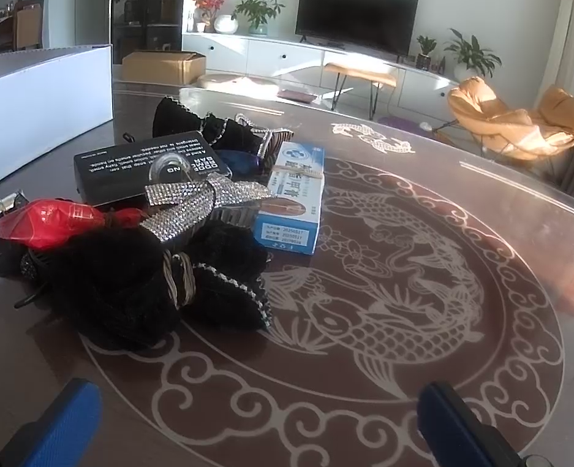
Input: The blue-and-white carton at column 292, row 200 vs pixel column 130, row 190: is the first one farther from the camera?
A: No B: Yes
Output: B
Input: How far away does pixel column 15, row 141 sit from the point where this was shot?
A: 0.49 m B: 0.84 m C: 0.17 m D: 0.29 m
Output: D
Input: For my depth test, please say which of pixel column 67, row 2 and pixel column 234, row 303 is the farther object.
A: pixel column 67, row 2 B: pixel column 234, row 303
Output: A
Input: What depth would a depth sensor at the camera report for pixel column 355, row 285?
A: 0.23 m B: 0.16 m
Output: A
